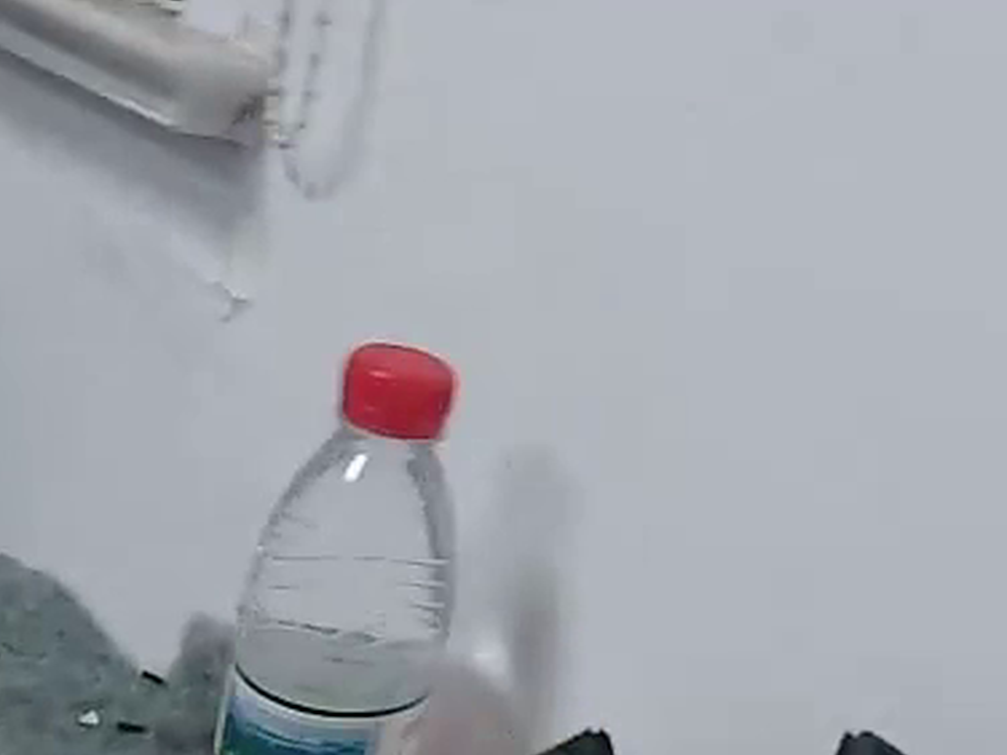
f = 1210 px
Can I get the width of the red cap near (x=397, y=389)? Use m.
~0.029 m

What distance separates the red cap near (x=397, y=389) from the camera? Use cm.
~32.1 cm

